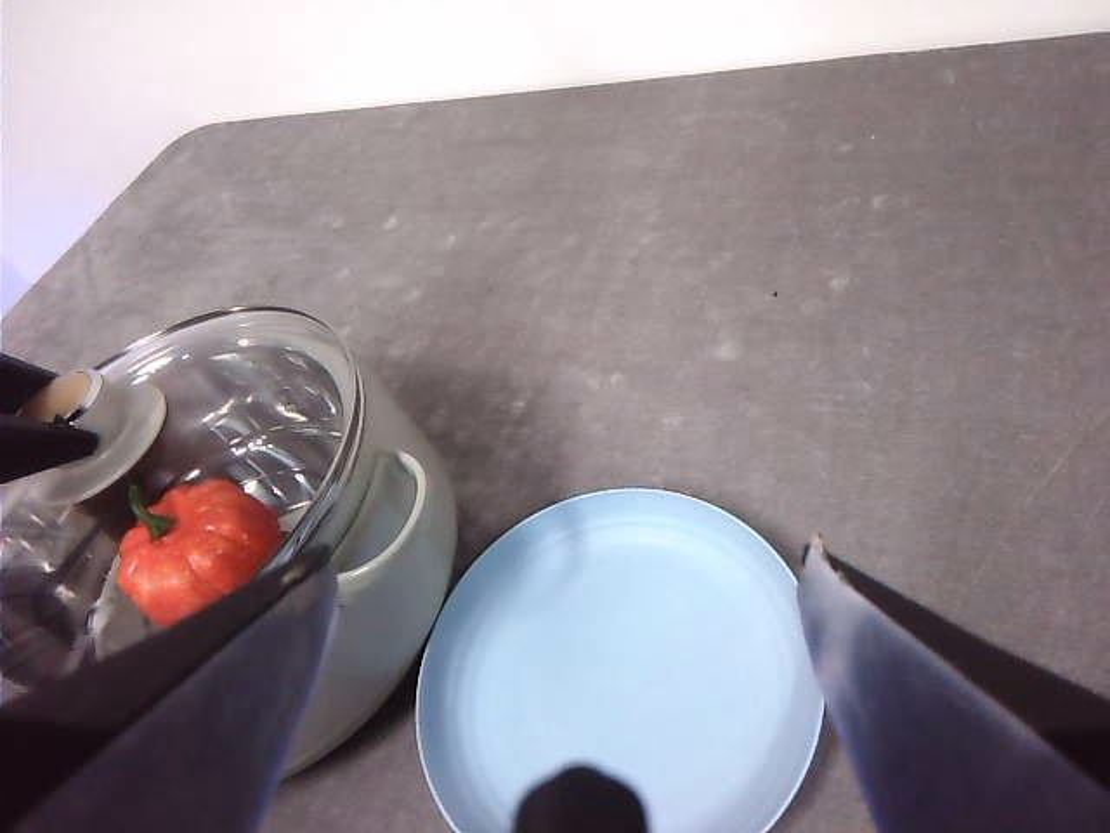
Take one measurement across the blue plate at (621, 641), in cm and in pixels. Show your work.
True size ≈ 14.6 cm
Opposite edges: (619, 490), (619, 780)
Apparent size = 780 - 490 = 290 px
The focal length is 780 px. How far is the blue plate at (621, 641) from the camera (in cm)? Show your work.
Distance from the camera = focal length · true size / apparent size = 780 · 14.6 / 290 = 39.3 cm
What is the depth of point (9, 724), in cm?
6.0
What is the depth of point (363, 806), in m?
0.395
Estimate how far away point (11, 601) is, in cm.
40.2
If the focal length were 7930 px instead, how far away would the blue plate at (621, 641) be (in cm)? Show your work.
Distance from the camera = focal length · true size / apparent size = 7930 · 14.6 / 290 = 399.2 cm
